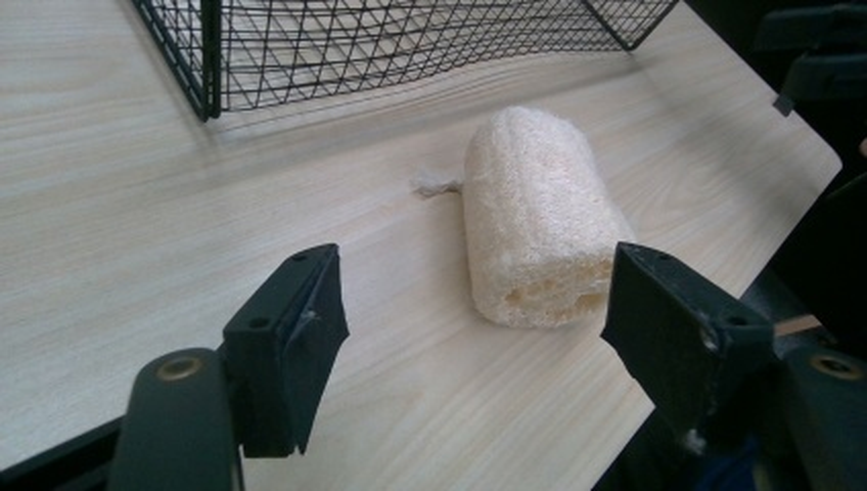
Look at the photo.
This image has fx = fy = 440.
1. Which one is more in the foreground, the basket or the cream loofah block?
The cream loofah block
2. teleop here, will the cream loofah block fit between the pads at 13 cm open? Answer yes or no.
Yes
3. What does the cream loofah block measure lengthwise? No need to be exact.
9 cm
